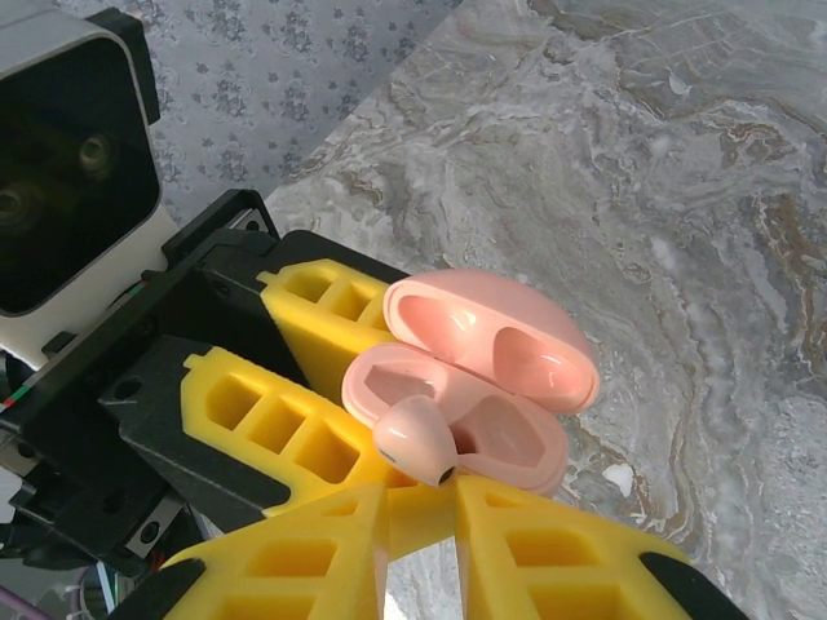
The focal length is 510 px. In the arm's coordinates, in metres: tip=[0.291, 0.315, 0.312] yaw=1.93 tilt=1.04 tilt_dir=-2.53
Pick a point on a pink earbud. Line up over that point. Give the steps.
Pink earbud: at (416, 441)
Where the gripper would land: (420, 501)
Gap right in the image ≈ 0.004 m
Gap up in the image ≈ 0.007 m
Image right, in the arm's axes = (cos(yaw), sin(yaw)) = (cos(1.93), sin(1.93)) = (-0.352, 0.936)
Image up, in the arm's axes = (-sin(yaw), cos(yaw)) = (-0.936, -0.352)
Move = gap right × image right + gap up × image up = 0.004 × (-0.352, 0.936) + 0.007 × (-0.936, -0.352) = (-0.008, 0.001) m
New position = tip + move = (0.291, 0.315) + (-0.008, 0.001) = (0.283, 0.316) m
Length of the move = √((-0.008)² + 0.001²) = 0.008 m
Already lined up (within 0.02 m)? 0.008 < 0.02, so yes
